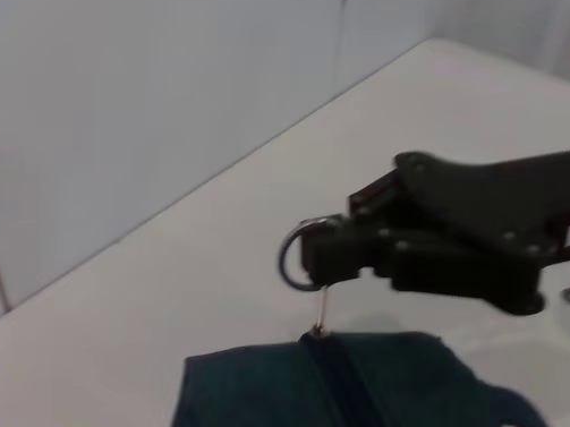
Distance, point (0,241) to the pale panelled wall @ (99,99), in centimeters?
11.0 centimeters.
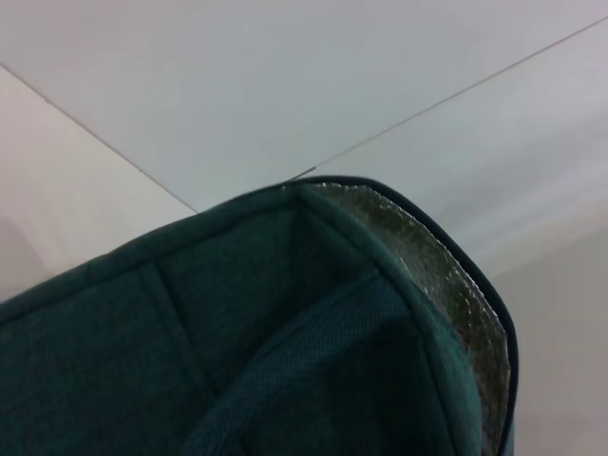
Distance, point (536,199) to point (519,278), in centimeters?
65.0 centimeters.
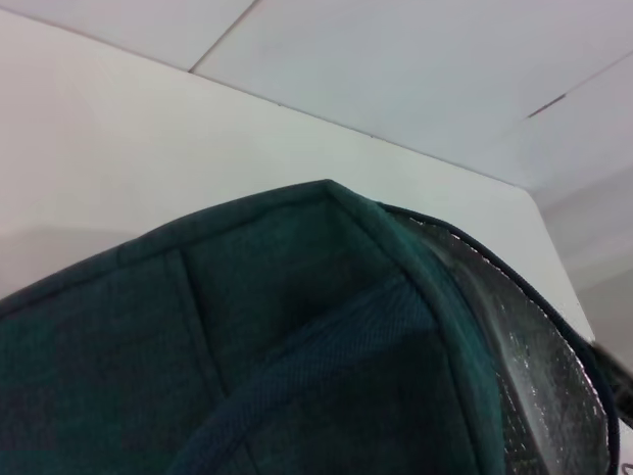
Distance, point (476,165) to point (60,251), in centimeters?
56.6 centimeters.
